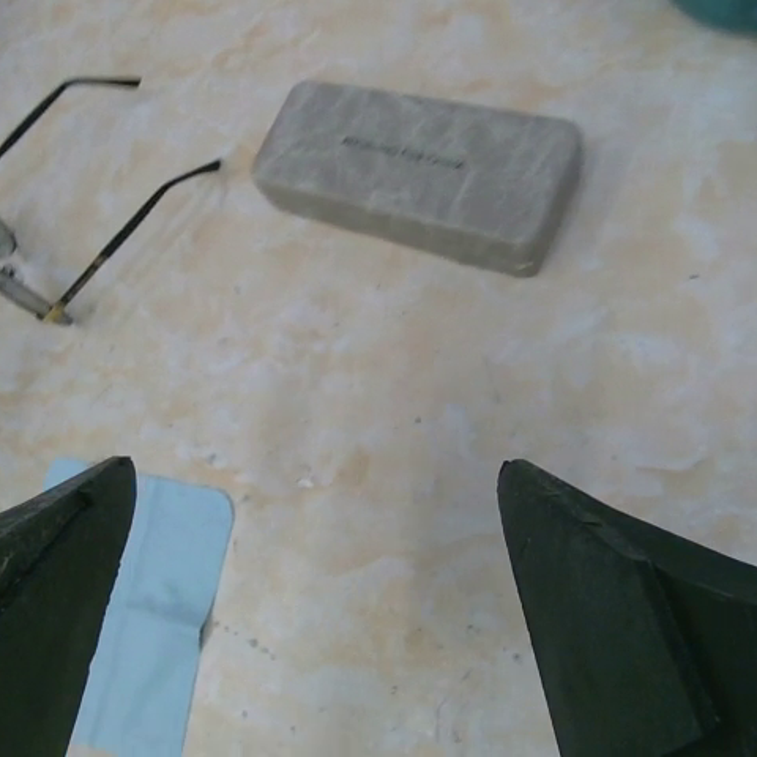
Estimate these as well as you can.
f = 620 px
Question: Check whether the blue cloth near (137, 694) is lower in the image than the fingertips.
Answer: Yes.

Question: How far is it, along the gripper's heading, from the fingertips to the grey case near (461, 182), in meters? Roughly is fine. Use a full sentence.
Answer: The remaining forward travel before the fingers are even with the grey case near (461, 182) is 0.17 meters.

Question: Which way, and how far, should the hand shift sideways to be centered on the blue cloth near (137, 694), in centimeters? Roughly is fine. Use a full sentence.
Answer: The lateral shift required before the jaws line up with the blue cloth near (137, 694) is 9 centimeters left.

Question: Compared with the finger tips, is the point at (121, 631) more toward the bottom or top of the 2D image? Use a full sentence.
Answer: The point at (121, 631) is nearer the bottom of the 2D image than the finger tips.

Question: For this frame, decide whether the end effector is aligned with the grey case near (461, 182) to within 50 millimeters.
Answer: No.

